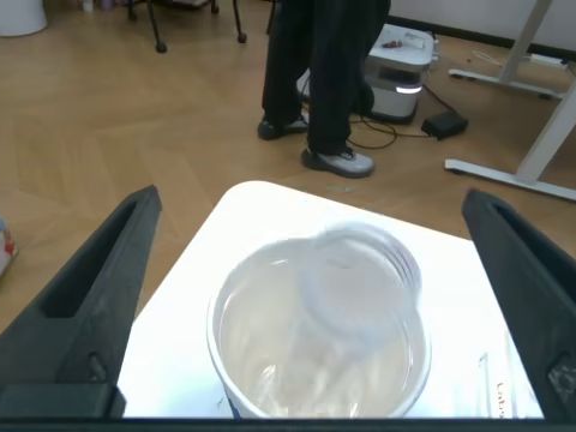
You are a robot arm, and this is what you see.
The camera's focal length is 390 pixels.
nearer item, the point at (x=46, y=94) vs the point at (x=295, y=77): The point at (x=295, y=77)
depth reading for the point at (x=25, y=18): 207 cm
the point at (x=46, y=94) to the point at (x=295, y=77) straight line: 116 cm
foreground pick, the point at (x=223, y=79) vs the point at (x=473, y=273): The point at (x=473, y=273)
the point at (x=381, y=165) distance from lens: 155 cm
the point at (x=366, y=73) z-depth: 170 cm
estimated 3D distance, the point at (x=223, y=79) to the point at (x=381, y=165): 93 cm
